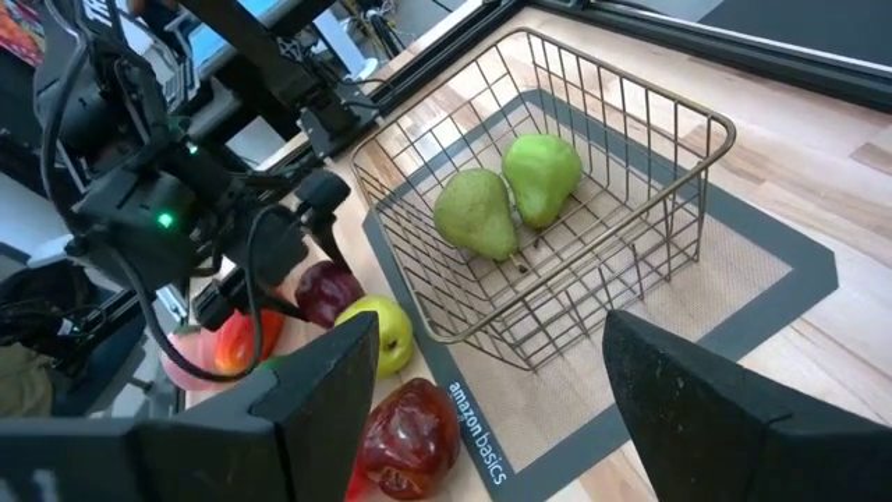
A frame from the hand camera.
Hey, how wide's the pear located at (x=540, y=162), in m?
roughly 0.071 m
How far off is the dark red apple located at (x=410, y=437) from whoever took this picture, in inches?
The camera is 12.1 in from the dark red apple located at (x=410, y=437).
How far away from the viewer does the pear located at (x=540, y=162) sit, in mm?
Its depth is about 425 mm.
